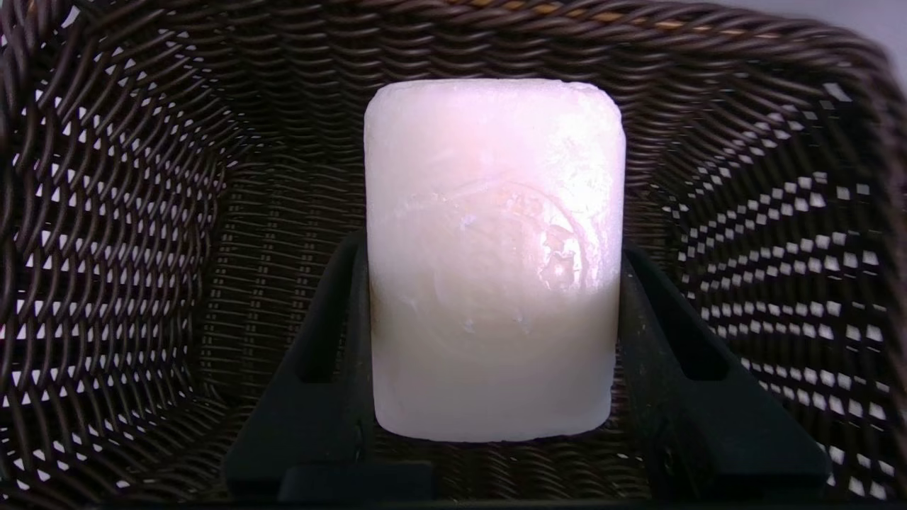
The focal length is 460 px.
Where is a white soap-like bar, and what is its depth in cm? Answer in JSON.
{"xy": [496, 151], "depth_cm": 11.0}
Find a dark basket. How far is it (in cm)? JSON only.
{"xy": [184, 101], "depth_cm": 20.3}
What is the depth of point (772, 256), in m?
0.180
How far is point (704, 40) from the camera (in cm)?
15.9
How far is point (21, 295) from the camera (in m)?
0.153
